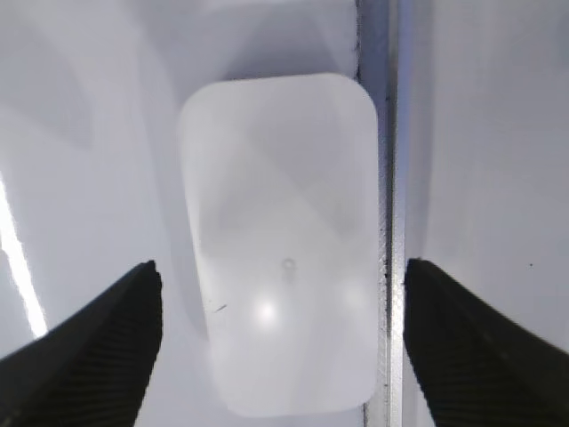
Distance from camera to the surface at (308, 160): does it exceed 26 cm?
No
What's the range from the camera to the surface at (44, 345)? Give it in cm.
Around 7.9 cm
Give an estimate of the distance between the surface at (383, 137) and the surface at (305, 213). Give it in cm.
Around 4.7 cm
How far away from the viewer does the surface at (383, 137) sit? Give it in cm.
Around 17.5 cm
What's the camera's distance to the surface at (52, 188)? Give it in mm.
Around 178 mm
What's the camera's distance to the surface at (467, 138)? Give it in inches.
Around 7.0 in
